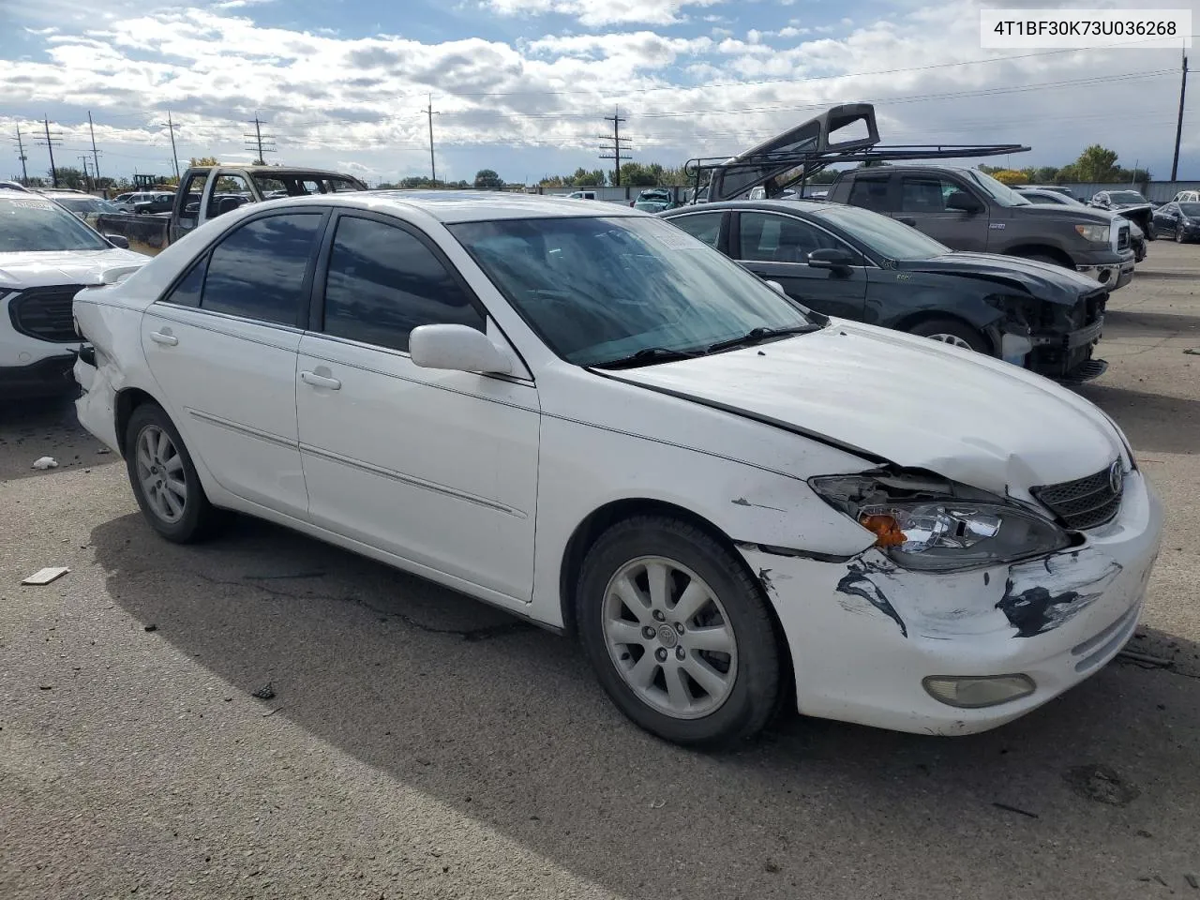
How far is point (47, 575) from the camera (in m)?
4.605
